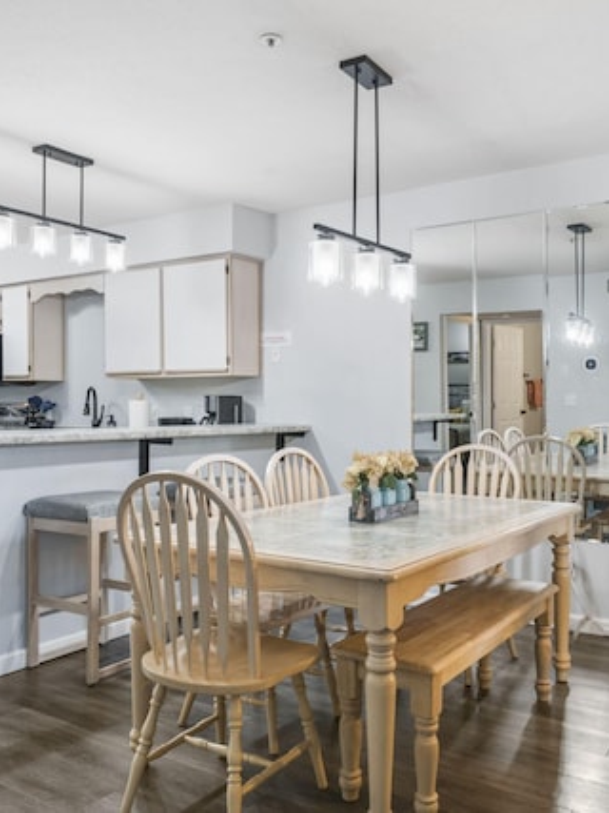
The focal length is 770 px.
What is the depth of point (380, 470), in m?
2.770
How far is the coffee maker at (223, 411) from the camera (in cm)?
508.6
